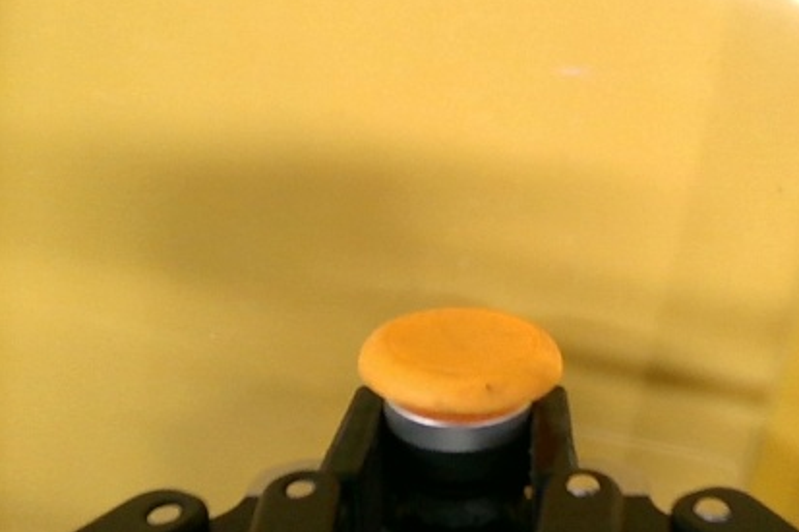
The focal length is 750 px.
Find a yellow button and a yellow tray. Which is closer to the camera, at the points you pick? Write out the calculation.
Yellow button: at (451, 366), depth ≈ 13.8 cm
Yellow tray: at (291, 29), depth ≈ 18.1 cm
Comparison: 13.8 < 18.1
Closer to the camera: yellow button
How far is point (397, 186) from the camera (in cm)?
18.5
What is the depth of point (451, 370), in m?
0.136
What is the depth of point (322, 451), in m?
0.200
